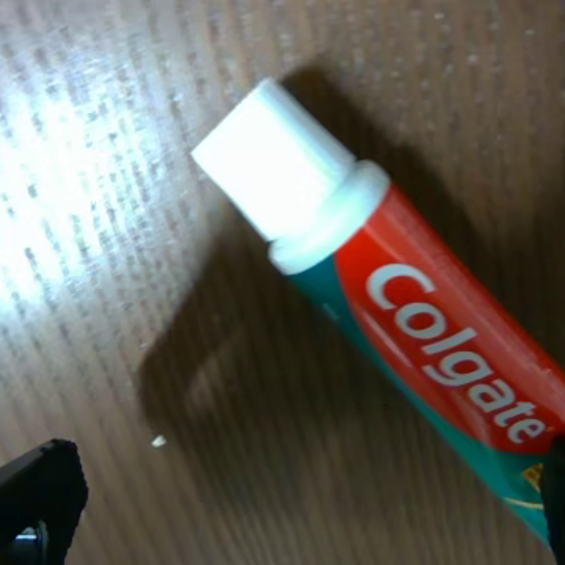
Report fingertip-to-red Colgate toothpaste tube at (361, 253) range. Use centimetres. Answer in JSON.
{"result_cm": 4.4}
